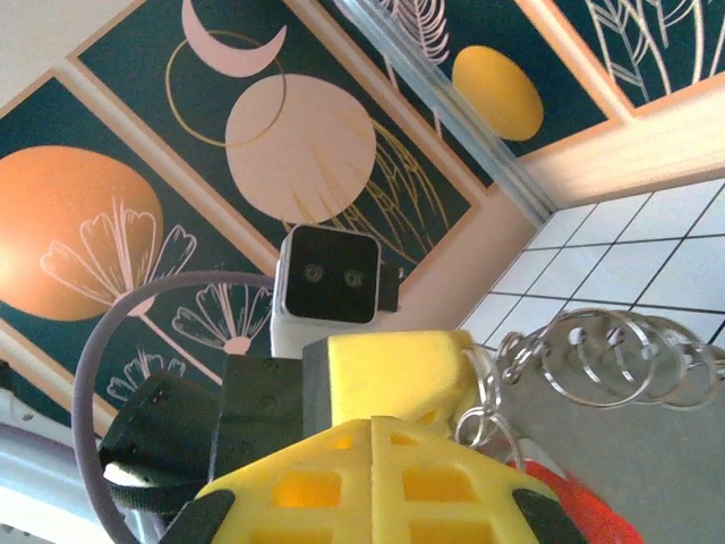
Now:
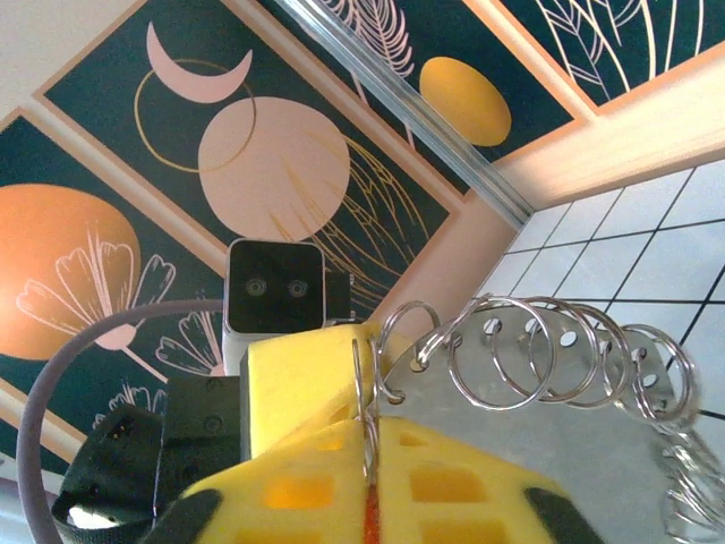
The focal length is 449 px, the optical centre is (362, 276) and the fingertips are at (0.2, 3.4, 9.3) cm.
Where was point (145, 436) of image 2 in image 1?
[181, 404]
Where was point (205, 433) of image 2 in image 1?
[261, 411]
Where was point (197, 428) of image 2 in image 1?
[253, 406]
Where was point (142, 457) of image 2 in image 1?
[178, 423]
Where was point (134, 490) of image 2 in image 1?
[170, 454]
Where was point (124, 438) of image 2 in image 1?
[161, 403]
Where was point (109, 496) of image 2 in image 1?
[145, 458]
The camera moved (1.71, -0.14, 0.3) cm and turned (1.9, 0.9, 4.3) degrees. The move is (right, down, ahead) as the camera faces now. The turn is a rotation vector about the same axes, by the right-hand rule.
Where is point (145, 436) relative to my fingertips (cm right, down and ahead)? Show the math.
Match in image 1: (181, 404)
Lens distortion: small
Corrected for the turn = (181, 404) rotated by (-1.9, -0.9, -4.3) degrees = (182, 435)
Parallax in x = 182 - 145 = 37 px
Pixels from centre = 182 - 362 = -180 px
Depth = (focal length * move right - pixels from centre * move ahead) / parallax = (449 * 1.71 - (-180) * 0.3) / 37 = (767.79 - (-54)) / 37 = 821.79 / 37 = 22.2 cm
Right of the camera = (x - centre x) * depth / focal length = (145 - 362) * 22.2 / 449 = -10.7 cm
Down from the camera = (y - centre y) * depth / focal length = (436 - 276) * 22.2 / 449 = 7.9 cm
Offset = (right, down, depth) - fingertips = (-10.7, 7.9, 22.2) - (0.2, 3.4, 9.3) = (-10.9, 4.5, 12.9) cm
Between the fingers? no
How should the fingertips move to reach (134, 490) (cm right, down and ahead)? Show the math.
Match in image 1: (170, 454)
Lens distortion: small
Corrected for the turn = (170, 454) rotated by (-1.9, -0.9, -4.3) degrees = (174, 487)
Parallax in x = 174 - 134 = 40 px
Pixels from centre = 174 - 362 = -188 px
Depth = (focal length * move right - pixels from centre * move ahead) / parallax = (449 * 1.71 - (-188) * 0.3) / 40 = (767.79 - (-56.4)) / 40 = 824.19 / 40 = 20.6 cm
Right of the camera ≈ -10.6 cm
Down from the camera ≈ 9.9 cm
Offset = (right, down, depth) - fingertips = (-10.6, 9.9, 20.6) - (0.2, 3.4, 9.3) = (-10.8, 6.5, 11.3) cm
Between the fingers? no
